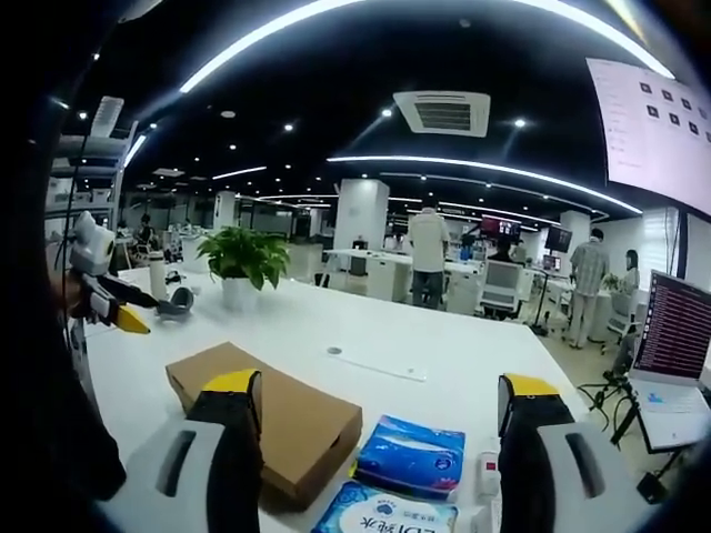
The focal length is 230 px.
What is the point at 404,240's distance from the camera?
5.850 meters

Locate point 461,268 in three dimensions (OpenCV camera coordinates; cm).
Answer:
(127.4, -4.7, 325.1)

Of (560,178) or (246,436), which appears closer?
(246,436)

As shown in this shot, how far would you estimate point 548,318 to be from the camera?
2812 mm

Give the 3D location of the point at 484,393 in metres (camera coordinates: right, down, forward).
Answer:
(0.259, 0.286, 0.449)

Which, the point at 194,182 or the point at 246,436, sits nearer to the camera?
the point at 246,436

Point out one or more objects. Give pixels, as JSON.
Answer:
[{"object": "blue wipes pack", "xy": [383, 518]}]

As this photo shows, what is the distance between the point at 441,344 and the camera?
0.715 meters

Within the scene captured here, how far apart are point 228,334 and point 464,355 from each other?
28.13 inches

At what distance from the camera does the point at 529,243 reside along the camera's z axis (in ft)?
17.539

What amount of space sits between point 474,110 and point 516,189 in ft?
12.203

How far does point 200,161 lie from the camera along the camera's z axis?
12.782 ft

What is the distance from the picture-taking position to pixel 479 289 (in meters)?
2.646

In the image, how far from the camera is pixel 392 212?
6042 millimetres

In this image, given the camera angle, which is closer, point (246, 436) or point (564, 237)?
point (246, 436)

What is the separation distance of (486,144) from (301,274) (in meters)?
4.199

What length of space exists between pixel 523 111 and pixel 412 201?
13.399ft

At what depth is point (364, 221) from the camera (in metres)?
5.759
